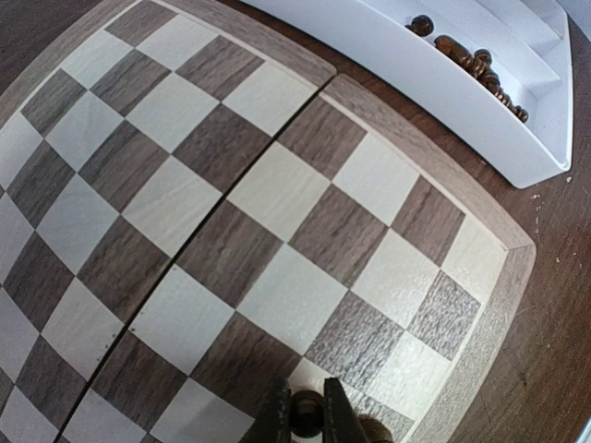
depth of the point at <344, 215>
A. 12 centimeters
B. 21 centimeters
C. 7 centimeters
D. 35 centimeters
A
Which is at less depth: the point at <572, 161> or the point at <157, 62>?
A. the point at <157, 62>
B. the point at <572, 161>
A
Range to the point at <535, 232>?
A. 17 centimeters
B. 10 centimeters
A
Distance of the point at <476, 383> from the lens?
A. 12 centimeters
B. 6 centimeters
A
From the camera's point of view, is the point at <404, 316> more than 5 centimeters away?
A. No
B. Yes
B
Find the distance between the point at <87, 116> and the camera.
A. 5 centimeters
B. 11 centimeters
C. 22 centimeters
B
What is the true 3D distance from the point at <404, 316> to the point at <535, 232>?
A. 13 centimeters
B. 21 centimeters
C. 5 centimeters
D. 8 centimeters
A
